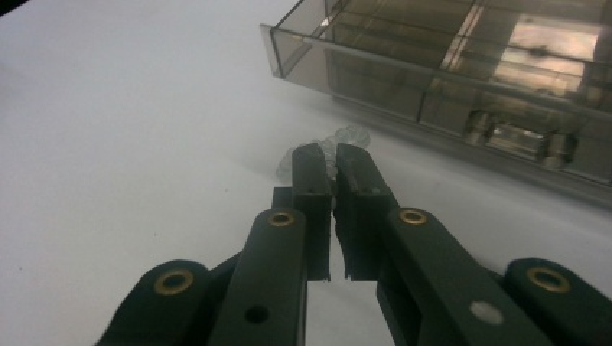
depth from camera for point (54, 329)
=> 17.6 cm from the camera.
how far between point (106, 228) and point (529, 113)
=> approx 24.0 cm
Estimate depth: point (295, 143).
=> It's 22.9 cm away.
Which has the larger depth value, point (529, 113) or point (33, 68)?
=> Point (33, 68) lies farther out.
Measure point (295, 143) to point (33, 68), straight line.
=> ~30.8 cm
